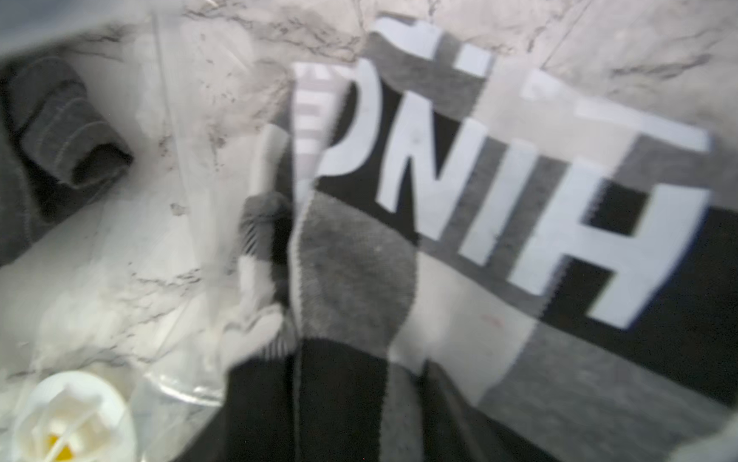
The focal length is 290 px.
For this image, determine the depth of the spot at pixel (411, 144). Measure in centimeters. Return JSON. Answer: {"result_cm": 9.9}
How far does the spot at pixel (533, 344) lie from the point of view of this shot (centimeters)? Return JSON. Answer: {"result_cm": 9.5}
Range to the spot at pixel (8, 214) (centimeters)? Return JSON. Answer: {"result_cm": 9.2}
Tell me: the spot at pixel (281, 53) or the spot at pixel (338, 352), which is nearer the camera? Return JSON. Answer: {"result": "spot at pixel (338, 352)"}
Does the spot at pixel (259, 420) or the spot at pixel (463, 279) sit farther from the camera? Return JSON. Answer: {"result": "spot at pixel (463, 279)"}
How much distance lies between the spot at pixel (533, 344) and the spot at pixel (259, 420), point to point (centimeters)? Return JSON. Answer: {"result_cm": 8.3}
Please compute the straight-line distance between the spot at pixel (463, 279) and the spot at pixel (8, 214). Measure in centimeters. Return JSON. Answer: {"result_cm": 16.3}
